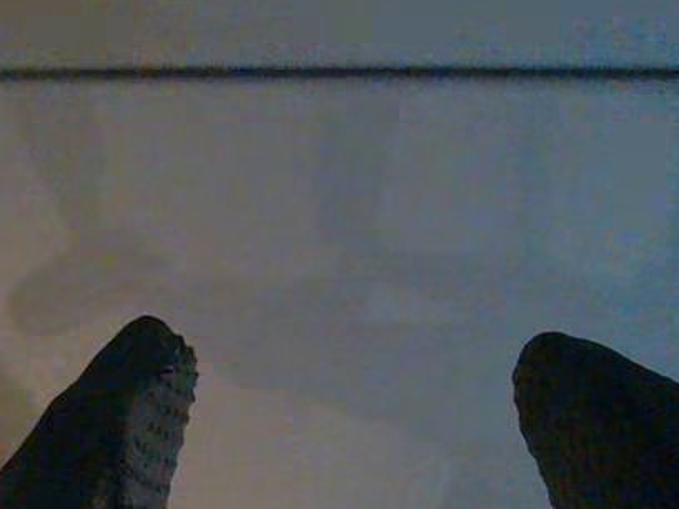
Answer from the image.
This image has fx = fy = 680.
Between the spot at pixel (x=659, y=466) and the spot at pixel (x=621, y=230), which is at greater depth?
Seen from the camera, of the spot at pixel (x=659, y=466) and the spot at pixel (x=621, y=230) the further one is the spot at pixel (x=621, y=230).
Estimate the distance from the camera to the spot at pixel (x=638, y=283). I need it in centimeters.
The spot at pixel (x=638, y=283) is at a depth of 18.4cm.
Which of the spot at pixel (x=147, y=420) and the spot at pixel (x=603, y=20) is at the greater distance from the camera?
From the camera's viewpoint, the farther of the spot at pixel (x=147, y=420) and the spot at pixel (x=603, y=20) is the spot at pixel (x=603, y=20).
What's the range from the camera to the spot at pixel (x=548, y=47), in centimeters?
The camera sees the spot at pixel (x=548, y=47) at a depth of 16.7cm.
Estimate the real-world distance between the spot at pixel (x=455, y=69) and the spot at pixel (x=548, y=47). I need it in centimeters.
The distance separating the spot at pixel (x=455, y=69) and the spot at pixel (x=548, y=47) is roughly 2.5cm.
